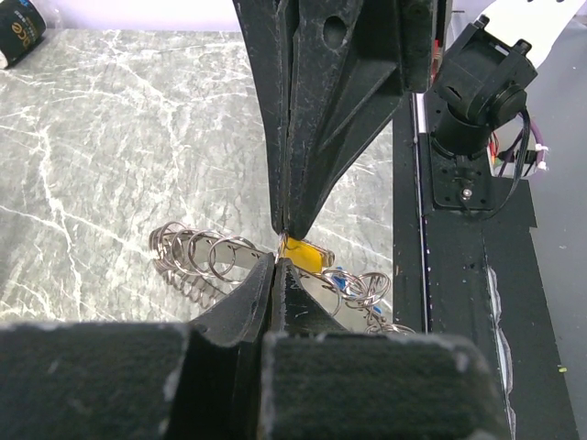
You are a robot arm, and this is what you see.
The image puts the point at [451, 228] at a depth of 41 cm.
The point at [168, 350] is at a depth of 3 cm.
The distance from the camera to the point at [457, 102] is 36 cm.
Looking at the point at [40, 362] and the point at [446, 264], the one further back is the point at [446, 264].
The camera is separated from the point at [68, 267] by 42 cm.
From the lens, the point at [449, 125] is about 42 cm away.
